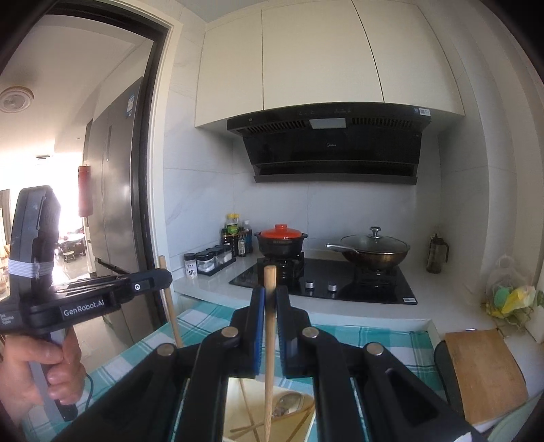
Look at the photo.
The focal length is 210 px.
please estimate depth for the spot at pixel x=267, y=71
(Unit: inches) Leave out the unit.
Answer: 28.5
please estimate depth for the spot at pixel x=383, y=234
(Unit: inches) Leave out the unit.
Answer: 40.4
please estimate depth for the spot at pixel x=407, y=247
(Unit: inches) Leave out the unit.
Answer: 28.5
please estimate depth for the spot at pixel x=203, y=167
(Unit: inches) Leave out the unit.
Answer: 40.5
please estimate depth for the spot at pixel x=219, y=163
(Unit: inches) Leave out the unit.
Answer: 45.5
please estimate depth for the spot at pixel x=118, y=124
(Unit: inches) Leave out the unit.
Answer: 32.1
